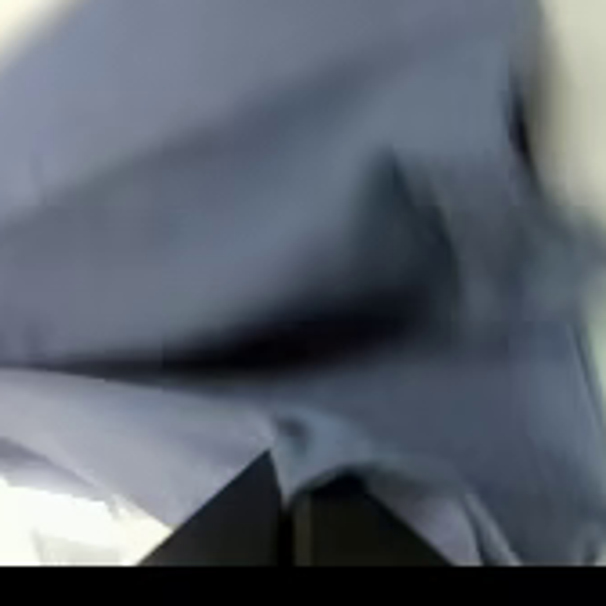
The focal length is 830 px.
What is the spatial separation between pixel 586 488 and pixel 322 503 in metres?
0.102

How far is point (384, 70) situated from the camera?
22.9 cm

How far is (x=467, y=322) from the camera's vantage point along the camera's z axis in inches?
9.44

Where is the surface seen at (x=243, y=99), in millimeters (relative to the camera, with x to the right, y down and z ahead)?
(-19, -65, 262)

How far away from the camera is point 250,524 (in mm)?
145

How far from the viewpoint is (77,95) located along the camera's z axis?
0.318m

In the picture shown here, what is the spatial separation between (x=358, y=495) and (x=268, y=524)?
2.2 centimetres

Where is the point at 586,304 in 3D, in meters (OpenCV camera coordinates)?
(0.071, 0.000, 0.211)

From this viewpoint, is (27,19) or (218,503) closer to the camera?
(218,503)

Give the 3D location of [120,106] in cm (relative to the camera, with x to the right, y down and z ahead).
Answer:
(-6.7, -7.2, 30.2)

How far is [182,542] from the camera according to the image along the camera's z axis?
136mm

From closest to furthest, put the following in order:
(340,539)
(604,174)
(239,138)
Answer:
(340,539), (604,174), (239,138)

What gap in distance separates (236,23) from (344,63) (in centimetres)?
4.2

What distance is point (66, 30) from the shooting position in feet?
1.018

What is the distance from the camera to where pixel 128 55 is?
0.292 m

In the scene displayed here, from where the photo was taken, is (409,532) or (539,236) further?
(539,236)

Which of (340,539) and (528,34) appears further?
(528,34)

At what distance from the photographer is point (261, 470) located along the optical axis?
17.4cm

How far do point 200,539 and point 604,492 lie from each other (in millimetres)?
131

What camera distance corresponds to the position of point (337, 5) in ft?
0.757

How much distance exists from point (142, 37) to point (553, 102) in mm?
150

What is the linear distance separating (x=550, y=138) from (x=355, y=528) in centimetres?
11.0

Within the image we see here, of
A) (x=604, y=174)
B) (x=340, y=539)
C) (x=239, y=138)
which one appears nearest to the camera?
(x=340, y=539)
